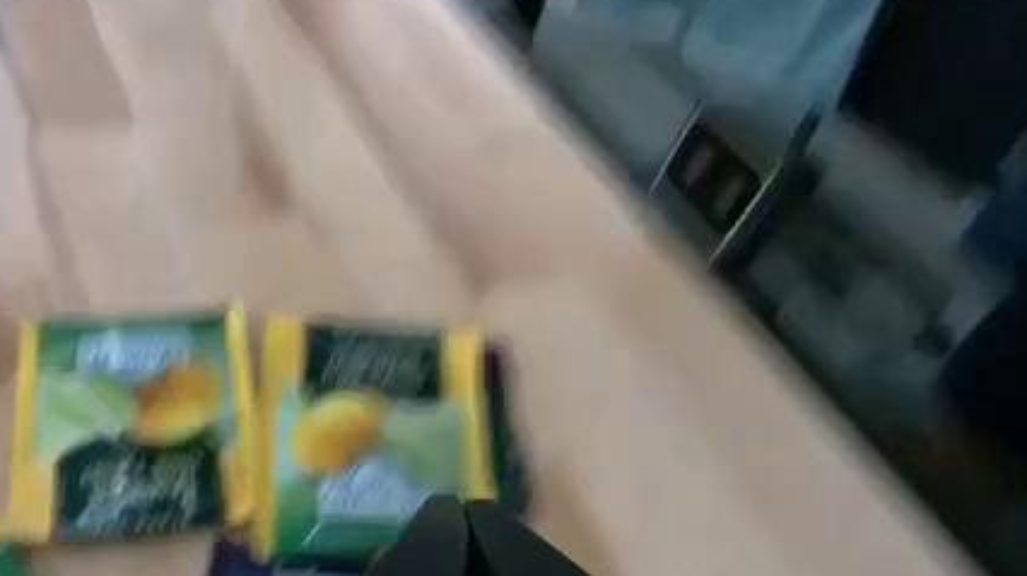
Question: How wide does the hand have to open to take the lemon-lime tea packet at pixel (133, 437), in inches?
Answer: 2.5 in.

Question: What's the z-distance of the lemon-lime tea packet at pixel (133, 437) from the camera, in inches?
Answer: 8.4 in.

